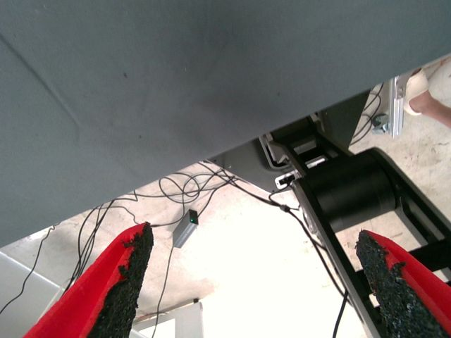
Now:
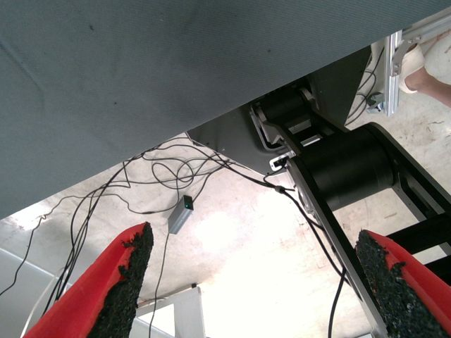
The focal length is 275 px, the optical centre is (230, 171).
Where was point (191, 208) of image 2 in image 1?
[196, 223]
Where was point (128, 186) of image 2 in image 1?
[135, 199]
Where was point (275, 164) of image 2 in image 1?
[281, 182]
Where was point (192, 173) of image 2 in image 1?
[198, 188]
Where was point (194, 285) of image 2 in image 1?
[196, 300]
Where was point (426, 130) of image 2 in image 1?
[431, 151]
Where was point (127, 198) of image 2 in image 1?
[133, 211]
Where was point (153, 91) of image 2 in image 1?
[174, 127]
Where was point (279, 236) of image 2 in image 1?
[283, 253]
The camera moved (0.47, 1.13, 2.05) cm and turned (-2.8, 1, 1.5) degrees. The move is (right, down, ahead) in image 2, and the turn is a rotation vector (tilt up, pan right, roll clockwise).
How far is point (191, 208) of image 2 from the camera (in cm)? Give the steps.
Same point in image 1: (196, 223)
Lens distortion: small
Without the rotation = (196, 223) rotated by (2.8, -1, -1.5) degrees = (193, 210)
Shift in x = 193 - 191 = 2 px, too small to triangulate
Estimated depth ≈ 139.6 cm
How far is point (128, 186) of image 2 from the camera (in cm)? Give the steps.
Same point in image 1: (135, 199)
Lens distortion: small
Without the rotation = (135, 199) rotated by (2.8, -1, -1.5) degrees = (131, 188)
Shift in x = 131 - 128 = 3 px, too small to triangulate
Estimated depth ≈ 132.3 cm
